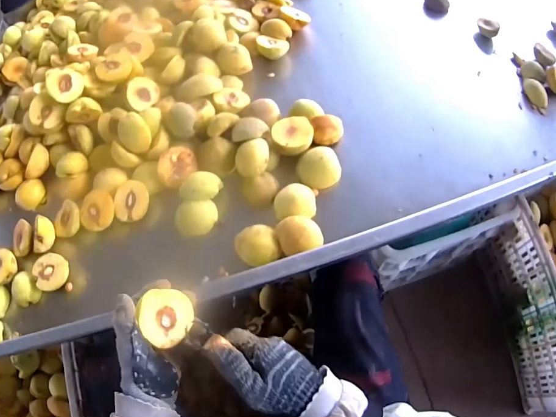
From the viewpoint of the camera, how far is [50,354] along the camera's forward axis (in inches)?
24.14

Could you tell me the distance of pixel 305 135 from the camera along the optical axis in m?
0.543

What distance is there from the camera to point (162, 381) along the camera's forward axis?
322mm

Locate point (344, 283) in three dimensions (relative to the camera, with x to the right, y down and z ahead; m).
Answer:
(0.084, 0.090, 0.455)

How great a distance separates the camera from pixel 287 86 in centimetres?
65.9

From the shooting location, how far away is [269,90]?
2.163ft

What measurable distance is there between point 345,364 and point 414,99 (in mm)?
455

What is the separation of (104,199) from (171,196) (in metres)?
0.104

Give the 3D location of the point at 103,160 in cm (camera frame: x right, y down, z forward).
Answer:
(-29.4, -8.7, 58.9)

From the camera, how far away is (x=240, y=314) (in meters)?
0.650

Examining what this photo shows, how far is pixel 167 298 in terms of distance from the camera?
1.197ft

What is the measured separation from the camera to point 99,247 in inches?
20.98

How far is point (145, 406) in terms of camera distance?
29.5 cm

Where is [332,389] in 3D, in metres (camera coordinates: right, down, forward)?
(0.055, 0.157, 0.307)
